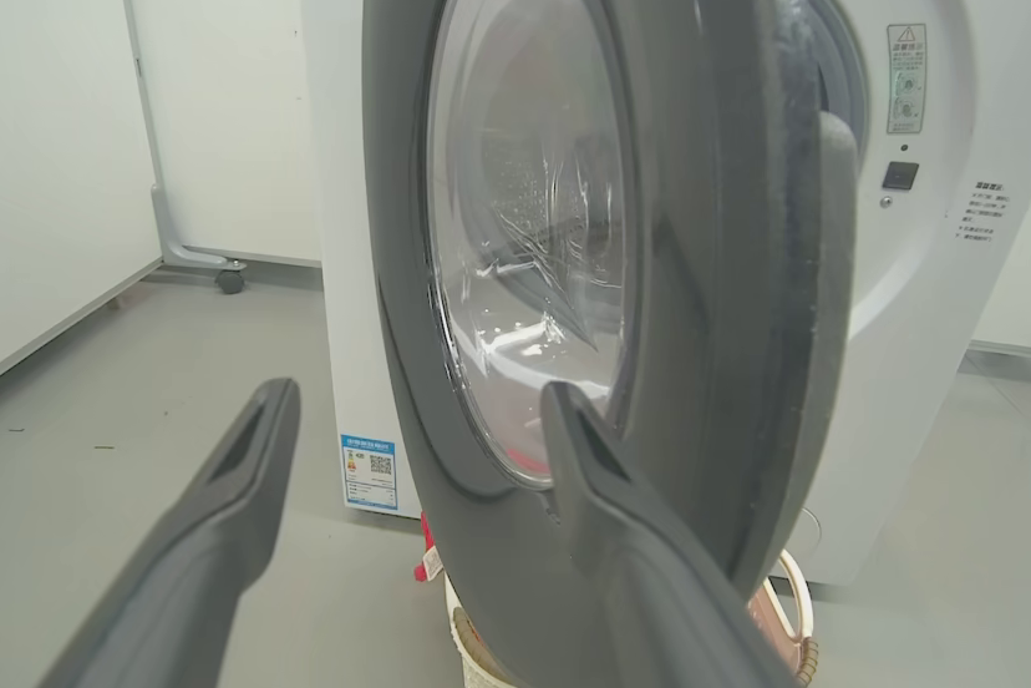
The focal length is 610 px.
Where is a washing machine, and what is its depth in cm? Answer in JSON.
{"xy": [633, 1], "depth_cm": 14.1}
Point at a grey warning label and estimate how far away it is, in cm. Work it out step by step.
Location: (909, 36)
Edge pixels: (907, 24), (907, 133)
Apparent size = 133 − 24 = 109 px
Real size ≈ 8.0 cm
Depth = focal length × real size ÷ apparent size = 610 × 8.0 ÷ 109 = 44.8 cm
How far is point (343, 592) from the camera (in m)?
0.682
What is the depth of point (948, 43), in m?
0.426
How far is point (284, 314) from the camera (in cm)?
132.2
